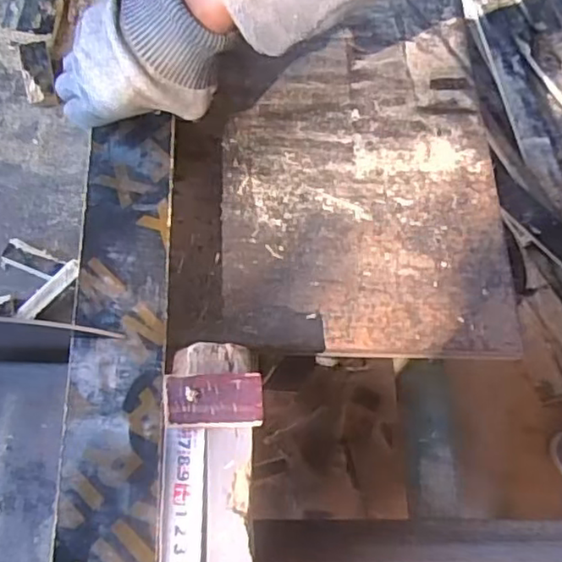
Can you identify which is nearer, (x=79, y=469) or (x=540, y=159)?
(x=79, y=469)

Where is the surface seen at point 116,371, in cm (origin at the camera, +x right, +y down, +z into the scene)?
(-10.7, 5.9, 40.7)

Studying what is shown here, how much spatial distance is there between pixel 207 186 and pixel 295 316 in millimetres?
132

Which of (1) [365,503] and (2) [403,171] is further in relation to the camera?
(1) [365,503]

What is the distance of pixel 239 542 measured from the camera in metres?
0.38

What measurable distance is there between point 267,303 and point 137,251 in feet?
0.37

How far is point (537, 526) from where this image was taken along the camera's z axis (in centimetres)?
55.6

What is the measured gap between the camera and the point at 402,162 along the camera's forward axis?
1.861ft

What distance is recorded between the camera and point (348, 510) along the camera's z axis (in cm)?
86.9

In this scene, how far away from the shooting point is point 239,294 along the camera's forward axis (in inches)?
19.48

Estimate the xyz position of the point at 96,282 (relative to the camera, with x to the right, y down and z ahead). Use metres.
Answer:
(-0.128, 0.001, 0.430)

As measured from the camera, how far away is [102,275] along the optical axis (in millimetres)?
431

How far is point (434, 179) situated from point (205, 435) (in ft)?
1.01

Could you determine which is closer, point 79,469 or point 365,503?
point 79,469

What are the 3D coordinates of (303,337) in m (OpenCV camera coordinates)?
(0.016, 0.043, 0.491)

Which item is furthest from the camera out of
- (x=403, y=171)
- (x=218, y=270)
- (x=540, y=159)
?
(x=540, y=159)

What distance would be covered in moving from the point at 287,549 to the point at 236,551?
124mm

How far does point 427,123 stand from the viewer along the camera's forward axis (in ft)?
1.93

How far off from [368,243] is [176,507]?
264mm

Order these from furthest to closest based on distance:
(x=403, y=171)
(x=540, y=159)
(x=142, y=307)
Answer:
(x=540, y=159) → (x=403, y=171) → (x=142, y=307)

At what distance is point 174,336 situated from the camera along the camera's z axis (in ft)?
1.53

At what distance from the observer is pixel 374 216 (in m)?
0.54

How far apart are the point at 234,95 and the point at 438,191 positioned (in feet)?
0.65
